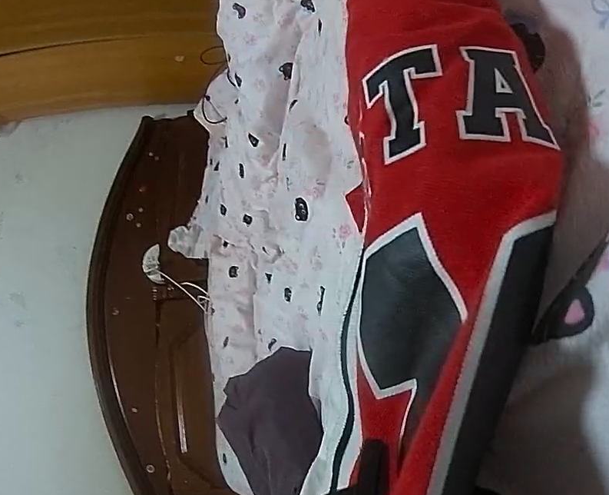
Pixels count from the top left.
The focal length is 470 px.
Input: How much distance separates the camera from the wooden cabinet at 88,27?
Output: 1.47 m.
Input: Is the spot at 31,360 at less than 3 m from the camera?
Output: Yes.
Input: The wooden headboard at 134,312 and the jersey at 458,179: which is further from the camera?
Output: The wooden headboard.
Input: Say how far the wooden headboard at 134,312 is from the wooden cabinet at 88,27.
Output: 1.04 m.
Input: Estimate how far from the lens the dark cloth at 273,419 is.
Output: 0.50 m.
